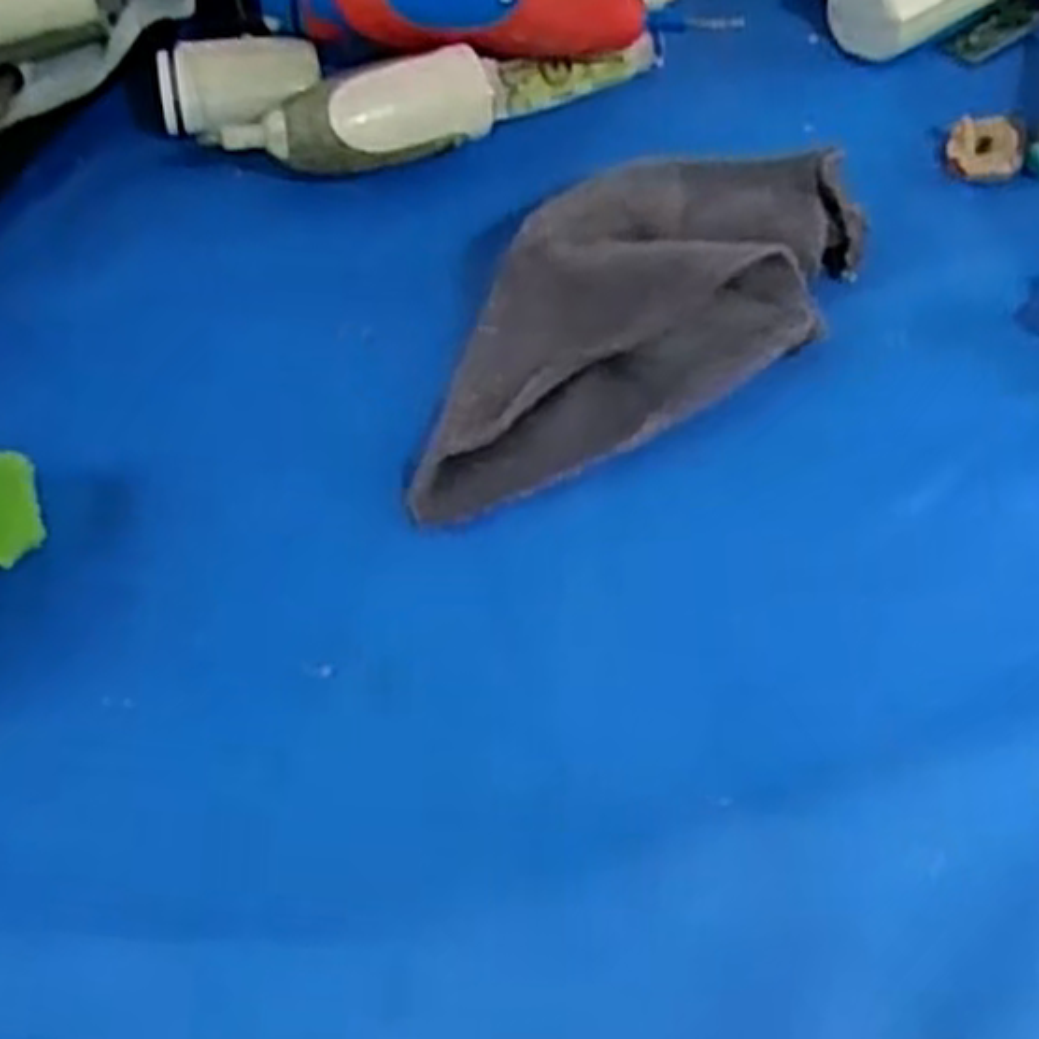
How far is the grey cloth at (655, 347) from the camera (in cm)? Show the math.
Edges: (420, 451), (865, 227)
Physical size ≈ 15.7 cm
Size in the image = √((865 − 420)² + (451 − 227)²) = 498 px
Focal length ≈ 1350 px
Depth = focal length × physical size / size in the image = 1350 × 15.7 / 498 = 42.6 cm
